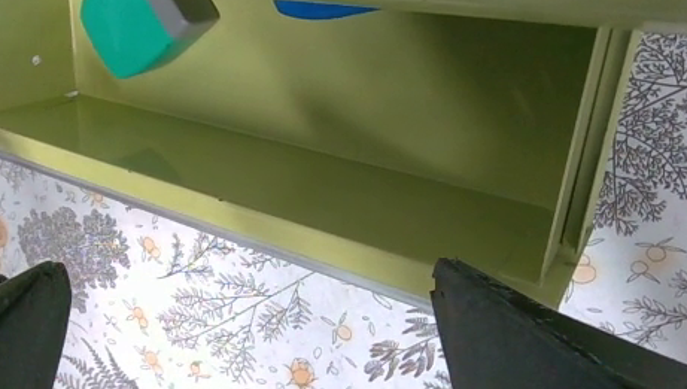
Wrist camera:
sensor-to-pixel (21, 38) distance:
10.5 inches
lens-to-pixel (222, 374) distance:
17.0 inches
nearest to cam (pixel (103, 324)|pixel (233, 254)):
pixel (233, 254)
